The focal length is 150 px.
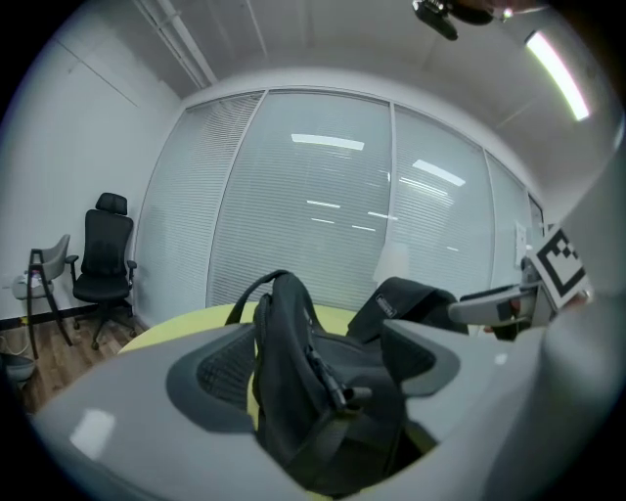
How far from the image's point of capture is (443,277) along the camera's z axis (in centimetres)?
82.7

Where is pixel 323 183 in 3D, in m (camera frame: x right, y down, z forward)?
(0.056, -0.416, 0.870)

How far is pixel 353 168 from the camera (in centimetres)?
87.1

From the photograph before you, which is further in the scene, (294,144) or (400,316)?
(294,144)

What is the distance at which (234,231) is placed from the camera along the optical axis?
86.7 centimetres

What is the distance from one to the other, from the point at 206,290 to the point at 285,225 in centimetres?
69.0

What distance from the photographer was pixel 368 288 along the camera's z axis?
826 mm

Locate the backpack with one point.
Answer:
[290, 323]

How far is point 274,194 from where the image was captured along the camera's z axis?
874 mm

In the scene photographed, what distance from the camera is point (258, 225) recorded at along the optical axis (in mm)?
865

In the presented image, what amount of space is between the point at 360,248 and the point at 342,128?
0.881 meters

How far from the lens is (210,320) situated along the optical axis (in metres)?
0.459

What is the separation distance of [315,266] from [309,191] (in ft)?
1.509

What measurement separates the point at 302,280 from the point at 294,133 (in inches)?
40.19

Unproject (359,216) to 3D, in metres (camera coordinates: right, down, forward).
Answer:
(0.272, -0.202, 0.853)

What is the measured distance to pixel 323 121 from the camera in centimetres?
89.7

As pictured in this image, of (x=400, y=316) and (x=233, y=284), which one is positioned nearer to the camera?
(x=400, y=316)
